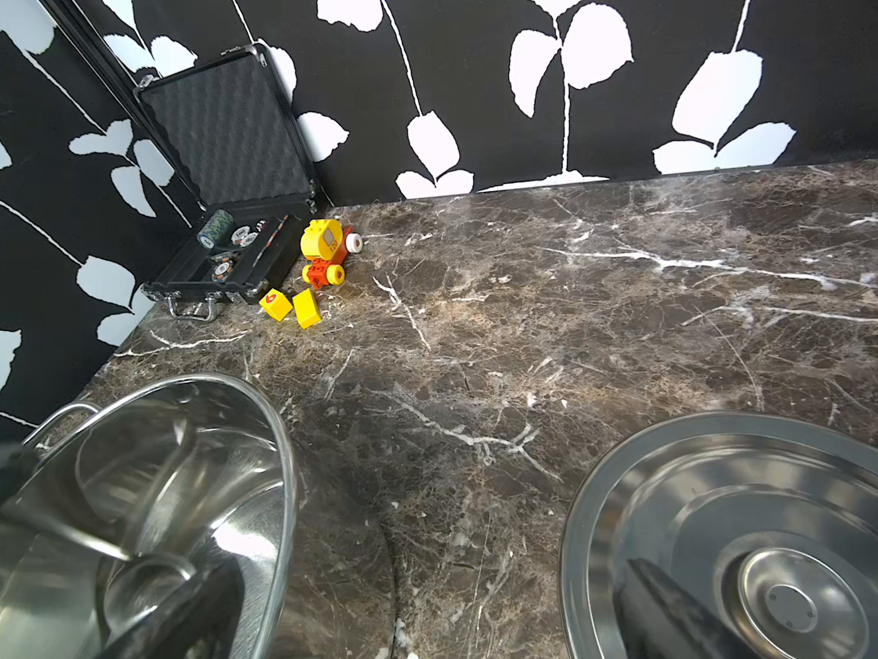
hand lateral shift for the round steel lid seen at (813, 539) (inches; use signs: + is right):
9.7
end effector approach distance the round steel lid seen at (813, 539) (inches):
4.3
